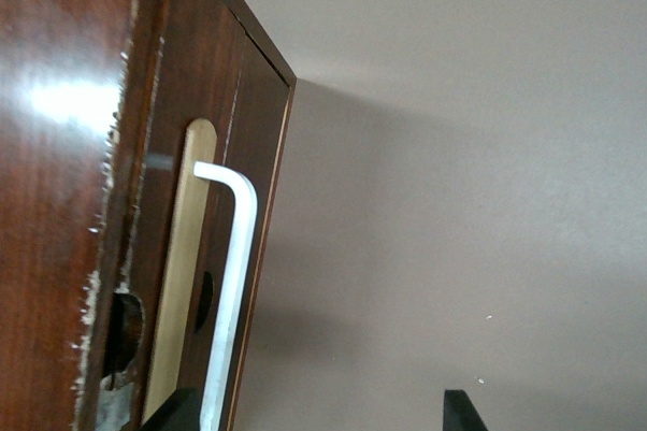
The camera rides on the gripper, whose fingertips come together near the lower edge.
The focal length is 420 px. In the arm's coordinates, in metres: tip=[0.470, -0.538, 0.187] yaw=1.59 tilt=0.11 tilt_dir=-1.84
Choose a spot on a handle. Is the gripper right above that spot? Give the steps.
Handle: at (231, 292)
Spot straight below the gripper: (359, 313)
Gap right in the picture: about -0.050 m
Gap up in the picture: about 0.042 m
Picture right, in the arm's axes = (cos(yaw), sin(yaw)) = (cos(1.59), sin(1.59)) = (-0.019, 1.000)
Picture up, in the arm's axes = (-sin(yaw), cos(yaw)) = (-1.000, -0.019)
Move = gap right * picture right + gap up * picture up = -0.050 * (-0.019, 1.000) + 0.042 * (-1.000, -0.019) = (-0.041, -0.051) m
New position = tip + move = (0.470, -0.538) + (-0.041, -0.051) = (0.429, -0.589) m
Length of the move = sqrt((-0.041)^2 + (-0.051)^2) = 0.065 m
Lined up (within 0.02 m)? 0.065 >= 0.02, so no
